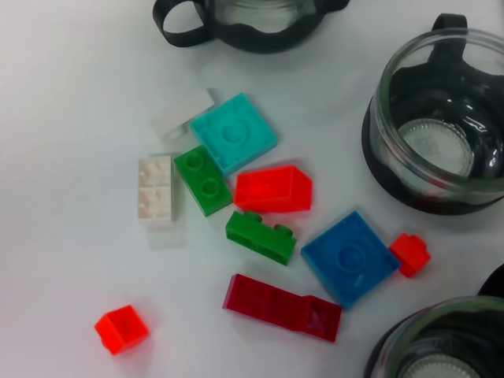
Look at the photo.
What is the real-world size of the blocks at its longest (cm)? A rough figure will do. 3
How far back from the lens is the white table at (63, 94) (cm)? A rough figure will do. 25
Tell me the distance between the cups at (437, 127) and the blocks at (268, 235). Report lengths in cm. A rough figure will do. 10
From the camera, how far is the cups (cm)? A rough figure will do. 24
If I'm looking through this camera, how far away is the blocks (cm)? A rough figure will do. 21
